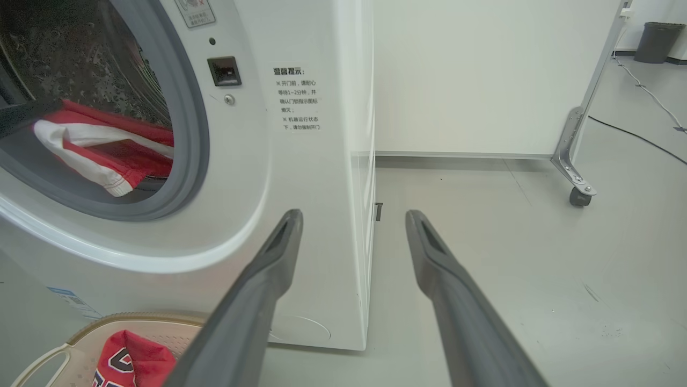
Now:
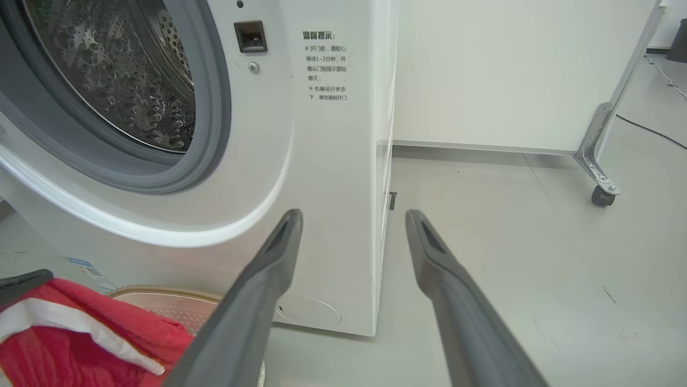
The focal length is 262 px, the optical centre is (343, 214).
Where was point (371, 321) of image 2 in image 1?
[361, 336]
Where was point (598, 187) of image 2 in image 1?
[574, 188]
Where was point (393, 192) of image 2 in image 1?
[378, 203]
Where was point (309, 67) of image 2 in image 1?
[281, 100]
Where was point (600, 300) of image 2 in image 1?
[583, 299]
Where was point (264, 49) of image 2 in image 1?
[238, 83]
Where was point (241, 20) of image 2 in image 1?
[214, 56]
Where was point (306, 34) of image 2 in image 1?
[276, 70]
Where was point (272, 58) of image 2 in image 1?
[246, 91]
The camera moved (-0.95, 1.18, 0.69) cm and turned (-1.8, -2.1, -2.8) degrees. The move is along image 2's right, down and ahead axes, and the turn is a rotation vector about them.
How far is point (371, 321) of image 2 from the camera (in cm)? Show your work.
In image 1: (361, 336)
Lens distortion: small
With the camera's turn undone = (361, 336) rotated by (1.8, 2.1, 2.8) degrees = (365, 327)
Disparity in x = 365 − 371 = -6 px, too small to triangulate
Depth by eye ≈ 40.4 cm
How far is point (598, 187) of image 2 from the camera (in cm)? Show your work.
In image 1: (574, 188)
Lens distortion: too large to triangulate
Depth by eye ≈ 66.7 cm
